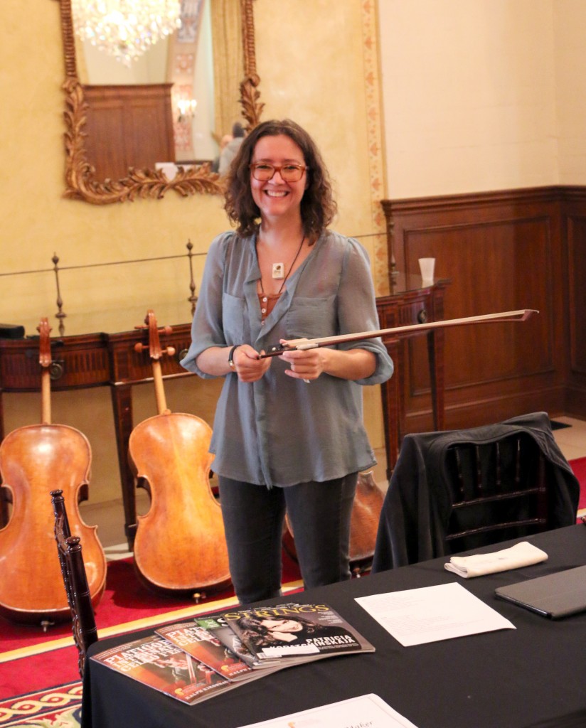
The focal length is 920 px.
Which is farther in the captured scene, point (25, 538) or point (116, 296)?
point (116, 296)

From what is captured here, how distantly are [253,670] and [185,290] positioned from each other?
2994 mm

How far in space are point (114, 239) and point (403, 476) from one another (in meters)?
2.39

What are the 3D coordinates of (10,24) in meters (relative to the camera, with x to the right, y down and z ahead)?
(-1.13, -1.36, 3.68)

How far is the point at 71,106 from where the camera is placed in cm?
380

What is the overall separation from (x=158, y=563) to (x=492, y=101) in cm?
307

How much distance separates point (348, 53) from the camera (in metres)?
4.44

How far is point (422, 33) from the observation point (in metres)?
4.61

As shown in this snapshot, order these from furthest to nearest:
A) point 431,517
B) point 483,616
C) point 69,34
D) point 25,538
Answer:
1. point 69,34
2. point 25,538
3. point 431,517
4. point 483,616

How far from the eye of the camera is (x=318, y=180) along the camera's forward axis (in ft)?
6.70

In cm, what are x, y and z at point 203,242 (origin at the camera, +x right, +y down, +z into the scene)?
(-41, -56, 422)

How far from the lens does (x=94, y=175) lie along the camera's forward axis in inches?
154

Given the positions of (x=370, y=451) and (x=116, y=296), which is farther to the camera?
(x=116, y=296)

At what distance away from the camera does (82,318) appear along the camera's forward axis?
378cm

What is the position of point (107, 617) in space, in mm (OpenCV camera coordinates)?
(-632, 865, 3139)

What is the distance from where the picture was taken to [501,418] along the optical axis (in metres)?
5.23

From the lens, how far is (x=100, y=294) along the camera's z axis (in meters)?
4.00

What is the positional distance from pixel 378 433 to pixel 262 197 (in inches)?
116

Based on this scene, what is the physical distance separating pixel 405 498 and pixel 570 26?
3.78 m

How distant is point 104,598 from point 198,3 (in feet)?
8.24

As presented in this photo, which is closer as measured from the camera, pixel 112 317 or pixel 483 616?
pixel 483 616

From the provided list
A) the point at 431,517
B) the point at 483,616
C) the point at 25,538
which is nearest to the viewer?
the point at 483,616

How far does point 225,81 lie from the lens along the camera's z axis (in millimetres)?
4098
